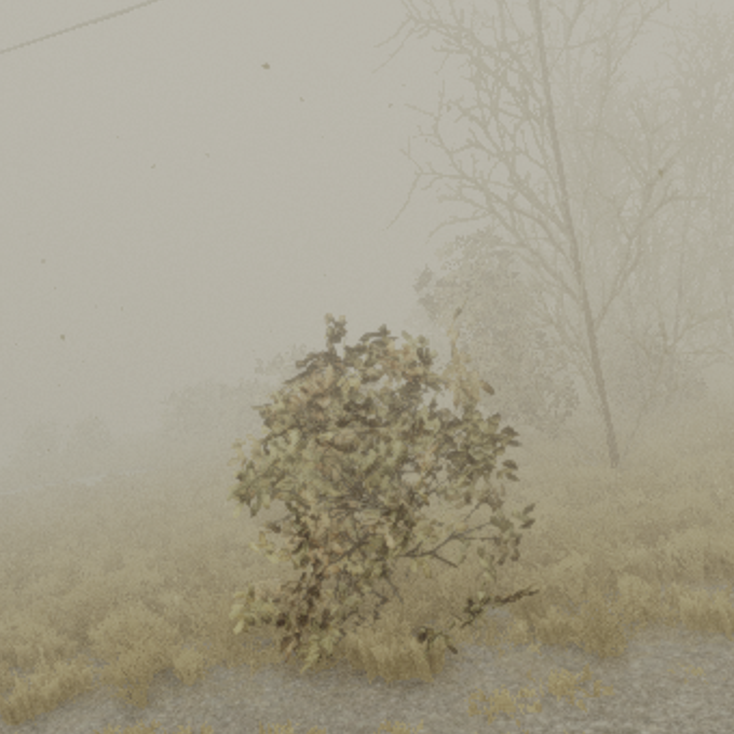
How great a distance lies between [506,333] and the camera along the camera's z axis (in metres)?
17.0

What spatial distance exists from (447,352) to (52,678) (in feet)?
85.5

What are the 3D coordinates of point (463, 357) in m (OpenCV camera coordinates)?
(0.84, -0.04, 6.74)

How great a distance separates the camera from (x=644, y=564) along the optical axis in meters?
8.13

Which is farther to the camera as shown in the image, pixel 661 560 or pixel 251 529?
pixel 251 529

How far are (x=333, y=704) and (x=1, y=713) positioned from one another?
341 centimetres

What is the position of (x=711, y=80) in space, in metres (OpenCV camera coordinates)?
(7.42, -6.18, 17.48)

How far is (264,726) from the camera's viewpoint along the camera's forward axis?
559 cm

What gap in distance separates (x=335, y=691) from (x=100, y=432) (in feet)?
106

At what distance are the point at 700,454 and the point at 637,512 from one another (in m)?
4.68

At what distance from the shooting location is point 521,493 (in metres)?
11.9

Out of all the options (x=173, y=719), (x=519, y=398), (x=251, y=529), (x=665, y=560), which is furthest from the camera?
(x=519, y=398)

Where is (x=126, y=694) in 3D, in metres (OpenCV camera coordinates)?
(-2.37, 3.23, 6.22)

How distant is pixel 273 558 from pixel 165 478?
14.3m

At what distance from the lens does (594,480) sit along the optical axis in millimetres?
12065

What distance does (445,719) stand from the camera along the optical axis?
17.7 ft

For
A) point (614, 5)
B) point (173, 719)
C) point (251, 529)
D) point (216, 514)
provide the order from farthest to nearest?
point (614, 5) > point (216, 514) > point (251, 529) > point (173, 719)

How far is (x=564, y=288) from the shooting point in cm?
1246

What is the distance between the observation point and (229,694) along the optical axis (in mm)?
6258

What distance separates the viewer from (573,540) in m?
8.33

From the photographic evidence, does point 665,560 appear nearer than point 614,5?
Yes

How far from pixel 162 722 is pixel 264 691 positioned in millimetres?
981

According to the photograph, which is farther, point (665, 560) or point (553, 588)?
point (665, 560)
